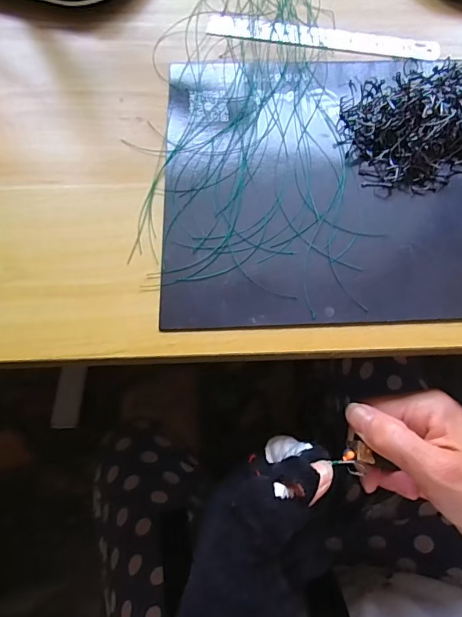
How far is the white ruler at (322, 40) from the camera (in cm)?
33.2
